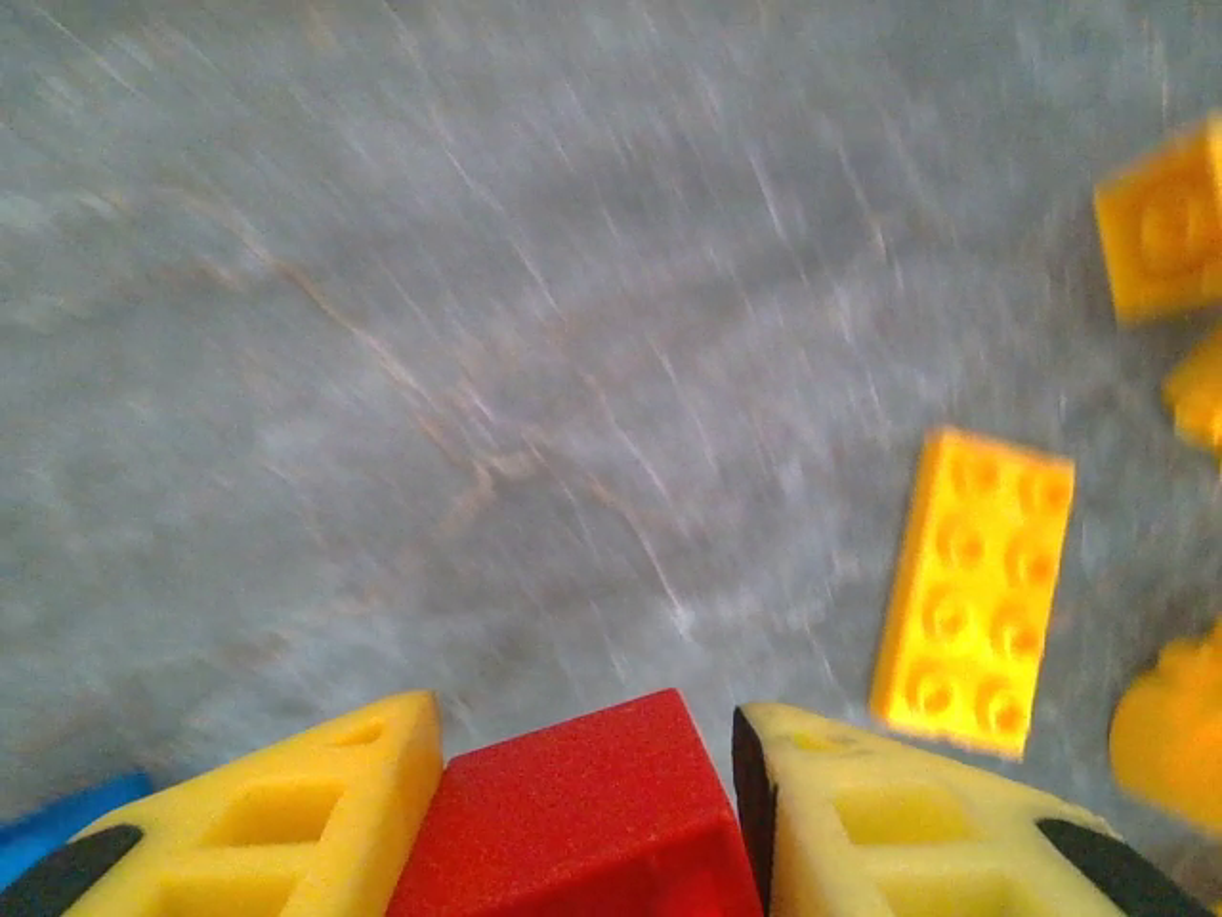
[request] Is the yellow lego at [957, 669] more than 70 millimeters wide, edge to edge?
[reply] No.
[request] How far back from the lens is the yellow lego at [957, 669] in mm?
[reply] Roughly 158 millimeters.
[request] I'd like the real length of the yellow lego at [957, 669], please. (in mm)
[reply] Roughly 64 millimeters.
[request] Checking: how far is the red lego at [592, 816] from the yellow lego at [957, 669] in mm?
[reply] Roughly 115 millimeters.
